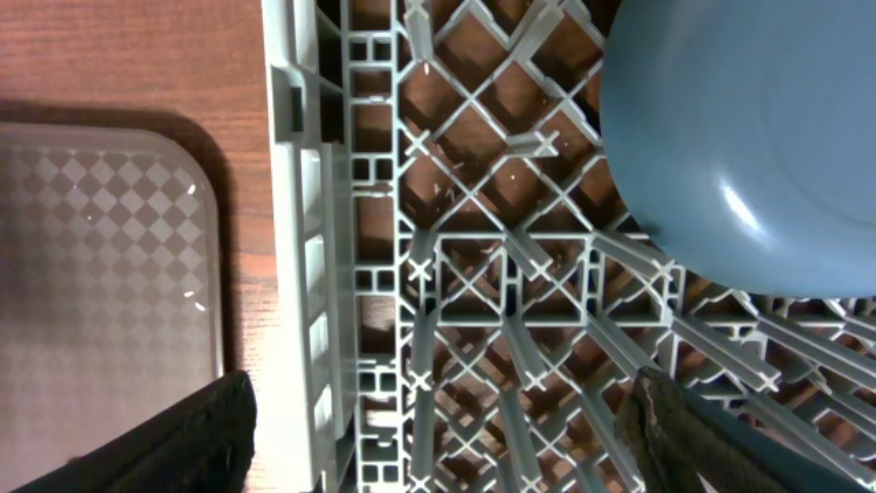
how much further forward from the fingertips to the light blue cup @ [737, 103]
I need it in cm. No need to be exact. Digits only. 10
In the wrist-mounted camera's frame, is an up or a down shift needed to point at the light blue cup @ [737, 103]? up
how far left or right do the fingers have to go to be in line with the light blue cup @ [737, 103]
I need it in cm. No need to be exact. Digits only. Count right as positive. +11
